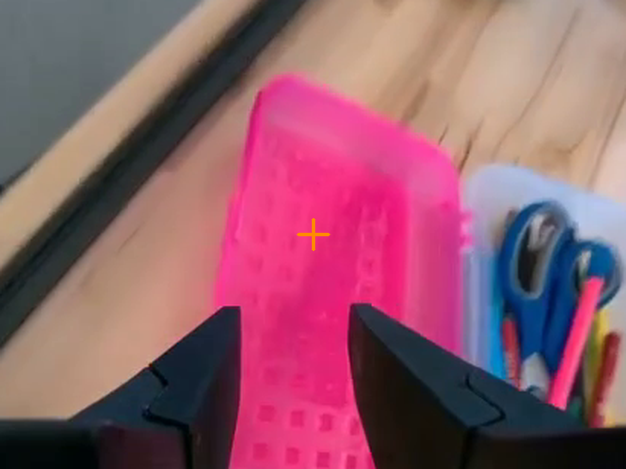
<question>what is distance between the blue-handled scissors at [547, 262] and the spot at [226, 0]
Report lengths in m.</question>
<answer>0.246 metres</answer>
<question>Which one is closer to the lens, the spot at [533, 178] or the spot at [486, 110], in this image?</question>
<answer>the spot at [533, 178]</answer>
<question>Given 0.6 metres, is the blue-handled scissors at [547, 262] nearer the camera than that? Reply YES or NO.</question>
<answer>YES</answer>
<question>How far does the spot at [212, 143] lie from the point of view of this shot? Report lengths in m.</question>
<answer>0.266 metres</answer>
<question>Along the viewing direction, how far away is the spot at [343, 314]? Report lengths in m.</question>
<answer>0.266 metres</answer>
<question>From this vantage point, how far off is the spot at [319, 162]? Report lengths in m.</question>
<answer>0.286 metres</answer>
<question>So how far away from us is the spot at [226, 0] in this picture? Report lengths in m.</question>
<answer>0.289 metres</answer>
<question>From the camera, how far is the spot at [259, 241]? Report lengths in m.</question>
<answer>0.255 metres</answer>
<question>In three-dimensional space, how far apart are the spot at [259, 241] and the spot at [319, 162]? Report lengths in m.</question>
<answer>0.063 metres</answer>
